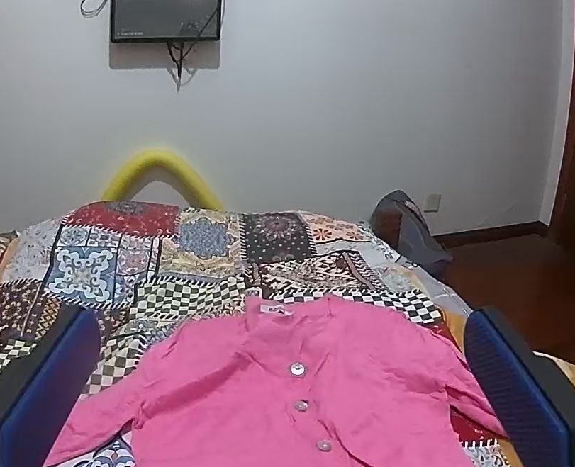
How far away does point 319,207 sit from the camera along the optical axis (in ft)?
6.259

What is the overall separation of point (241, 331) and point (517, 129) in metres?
2.121

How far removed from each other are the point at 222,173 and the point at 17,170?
0.838m

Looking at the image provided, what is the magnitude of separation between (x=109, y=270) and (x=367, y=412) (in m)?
0.548

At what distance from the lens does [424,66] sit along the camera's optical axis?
178.1cm

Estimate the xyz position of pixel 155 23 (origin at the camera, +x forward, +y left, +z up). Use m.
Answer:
(1.345, 0.463, 0.724)

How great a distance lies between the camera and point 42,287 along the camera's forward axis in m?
0.698

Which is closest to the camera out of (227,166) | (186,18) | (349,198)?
(186,18)

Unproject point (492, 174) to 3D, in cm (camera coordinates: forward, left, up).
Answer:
(214.1, -110.0, 29.4)

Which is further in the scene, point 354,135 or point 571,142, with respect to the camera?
point 571,142

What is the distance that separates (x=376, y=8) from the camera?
1614mm

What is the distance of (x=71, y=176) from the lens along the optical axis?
154.2cm

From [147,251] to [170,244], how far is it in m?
0.059

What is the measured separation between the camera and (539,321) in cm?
157.4

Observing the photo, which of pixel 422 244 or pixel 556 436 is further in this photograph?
pixel 422 244

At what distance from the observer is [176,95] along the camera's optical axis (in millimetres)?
1543

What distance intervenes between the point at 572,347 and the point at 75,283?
5.436 ft

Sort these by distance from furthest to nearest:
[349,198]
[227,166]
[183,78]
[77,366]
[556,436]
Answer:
[349,198] → [227,166] → [183,78] → [77,366] → [556,436]

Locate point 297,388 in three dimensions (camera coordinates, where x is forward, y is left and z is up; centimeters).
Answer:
(46.4, -1.1, -17.3)

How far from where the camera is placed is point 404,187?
2.002m

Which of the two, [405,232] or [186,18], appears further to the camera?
[405,232]

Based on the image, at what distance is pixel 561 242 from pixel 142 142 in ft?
7.531

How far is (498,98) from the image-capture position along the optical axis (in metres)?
1.966
